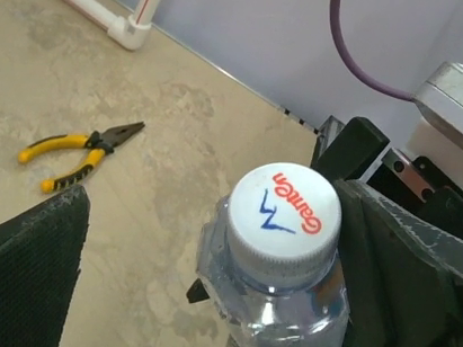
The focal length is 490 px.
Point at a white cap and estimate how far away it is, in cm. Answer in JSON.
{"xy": [284, 213], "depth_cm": 13.1}
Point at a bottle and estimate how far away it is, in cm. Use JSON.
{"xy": [267, 260], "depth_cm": 12.6}
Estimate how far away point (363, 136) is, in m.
0.25
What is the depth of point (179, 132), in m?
0.63
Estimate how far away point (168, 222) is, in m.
0.53
